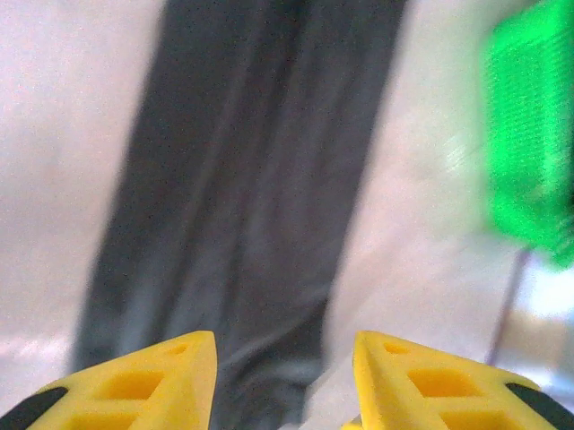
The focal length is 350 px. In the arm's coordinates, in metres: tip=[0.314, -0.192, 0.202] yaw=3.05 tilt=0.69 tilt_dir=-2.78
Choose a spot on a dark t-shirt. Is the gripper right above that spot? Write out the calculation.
Dark t-shirt: at (243, 198)
Where the gripper would land: (123, 232)
Offset right in the image ~ 0.092 m
Offset up in the image ~ 0.016 m
Image right, in the arm's axes = (cos(yaw), sin(yaw)) = (cos(3.05), sin(3.05)) = (-0.996, 0.091)
Image up, in the arm's axes = (-sin(yaw), cos(yaw)) = (-0.091, -0.996)
Move = offset right * image right + offset up * image up = 0.092 * (-0.996, 0.091) + 0.016 * (-0.091, -0.996) = (-0.093, -0.008) m
Goal = tip + move = (0.314, -0.192) + (-0.093, -0.008) = (0.221, -0.200) m
Distance to move = sqrt((-0.093)**2 + (-0.008)**2) = 0.093 m
Lined up (within 0.02 m)? 0.093 >= 0.02, so no
